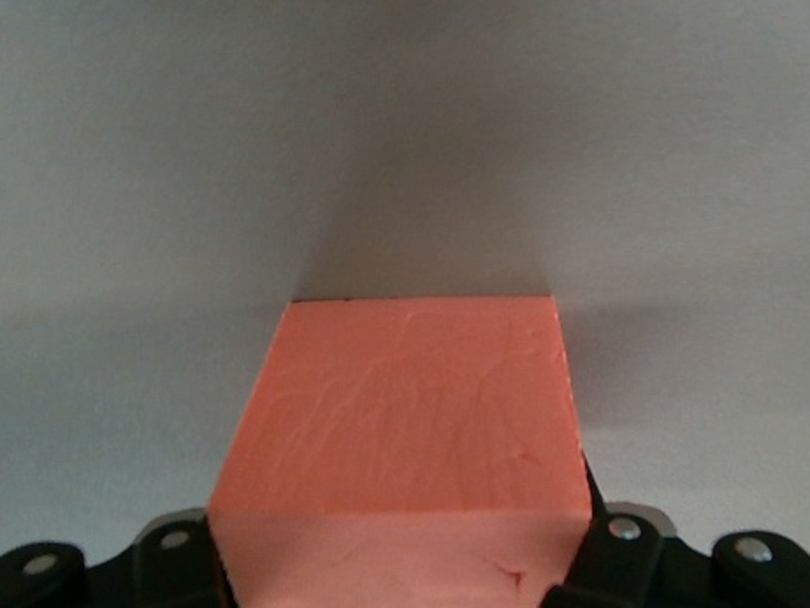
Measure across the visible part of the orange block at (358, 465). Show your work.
Actual size ≈ 6.1 cm
Edge pixels: (224, 465), (582, 465)
Size in the image = 582 - 224 = 358 px
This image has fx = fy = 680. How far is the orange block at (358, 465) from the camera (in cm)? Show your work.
Distance = focal length × actual size / size in the image = 680 × 6.1 / 358 = 11.6 cm
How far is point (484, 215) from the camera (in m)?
0.15
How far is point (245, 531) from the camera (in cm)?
10.8
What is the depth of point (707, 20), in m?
0.13
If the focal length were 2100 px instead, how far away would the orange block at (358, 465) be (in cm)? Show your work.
Distance = focal length × actual size / size in the image = 2100 × 6.1 / 358 = 35.8 cm
